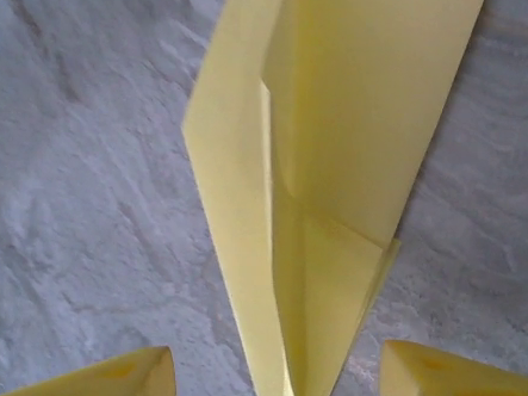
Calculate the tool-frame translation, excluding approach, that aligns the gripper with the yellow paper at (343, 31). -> Right by 23 millimeters, then up by 54 millimeters
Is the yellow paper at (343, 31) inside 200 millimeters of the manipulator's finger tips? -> Yes
